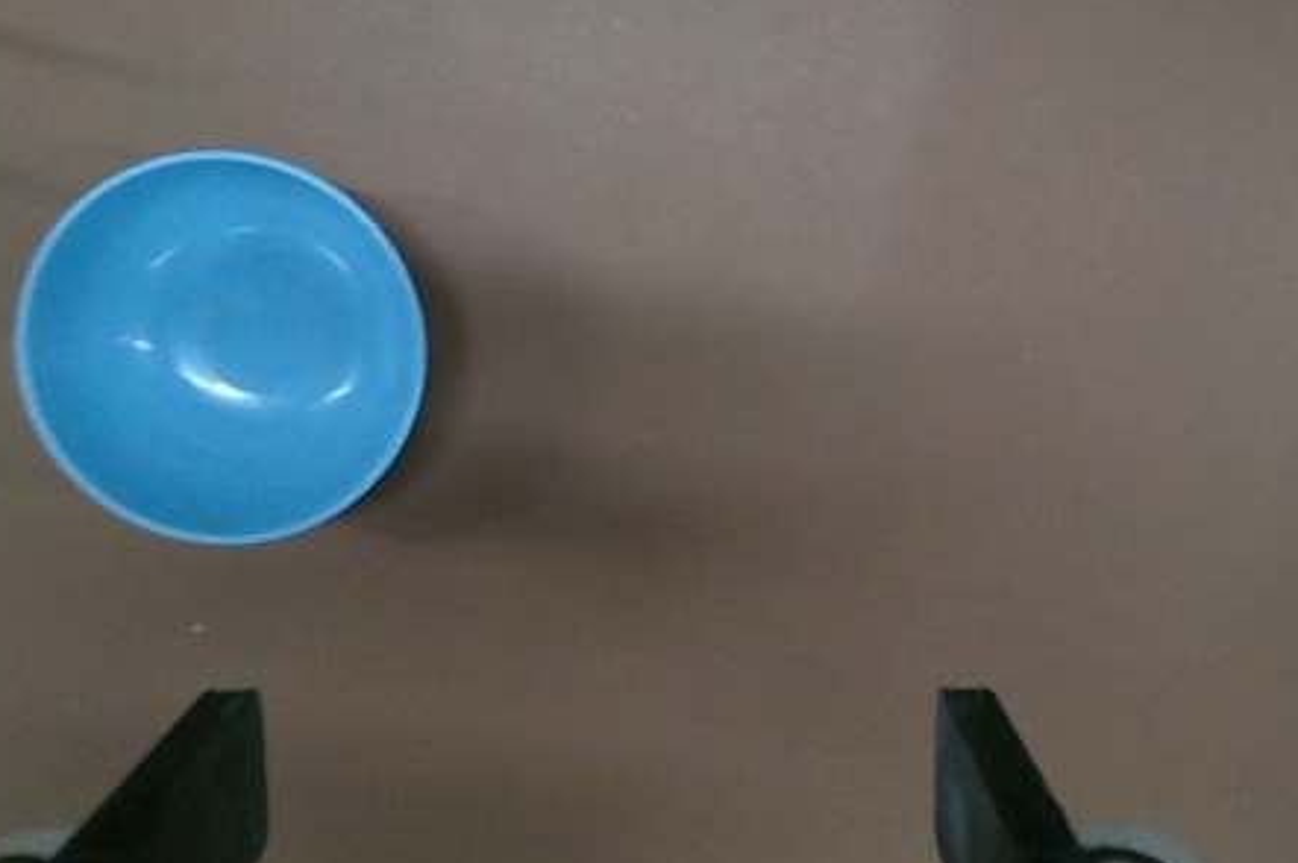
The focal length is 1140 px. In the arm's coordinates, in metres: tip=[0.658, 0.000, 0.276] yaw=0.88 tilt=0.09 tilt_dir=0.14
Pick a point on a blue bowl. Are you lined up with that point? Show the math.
Blue bowl: at (218, 327)
Spot straight below the gripper: (604, 339)
Gap right in the image ≈ -0.141 m
Gap up in the image ≈ 0.012 m
Image right, in the arm's axes = (cos(yaw), sin(yaw)) = (cos(0.88), sin(0.88)) = (0.637, 0.771)
Image up, in the arm's axes = (-sin(yaw), cos(yaw)) = (-0.771, 0.637)
Move = gap right * image right + gap up * image up = -0.141 * (0.637, 0.771) + 0.012 * (-0.771, 0.637) = (-0.099, -0.101) m
New position = tip + move = (0.658, 0.000) + (-0.099, -0.101) = (0.559, -0.101) m
Length of the move = sqrt((-0.099)^2 + (-0.101)^2) = 0.141 m
Lined up (within 0.02 m)? 0.141 >= 0.02, so no
